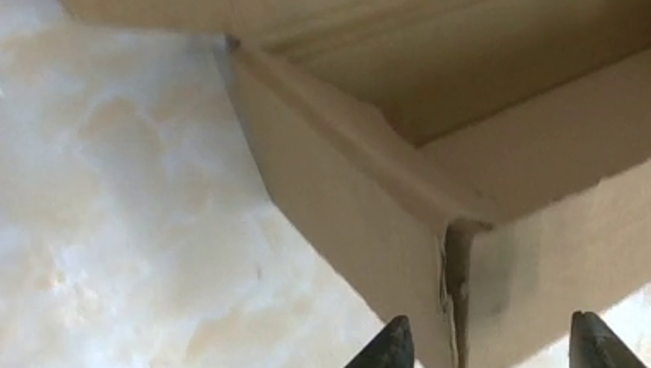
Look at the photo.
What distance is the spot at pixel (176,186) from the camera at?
216 mm
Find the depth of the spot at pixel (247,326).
236 mm
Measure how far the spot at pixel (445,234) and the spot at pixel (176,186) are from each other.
99 mm
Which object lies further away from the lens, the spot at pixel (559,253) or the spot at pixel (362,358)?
The spot at pixel (559,253)
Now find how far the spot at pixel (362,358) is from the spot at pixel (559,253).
60 mm
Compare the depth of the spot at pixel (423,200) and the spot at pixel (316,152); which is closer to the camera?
The spot at pixel (423,200)
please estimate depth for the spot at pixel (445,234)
140 mm
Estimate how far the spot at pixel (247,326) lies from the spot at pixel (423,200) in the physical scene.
106 mm
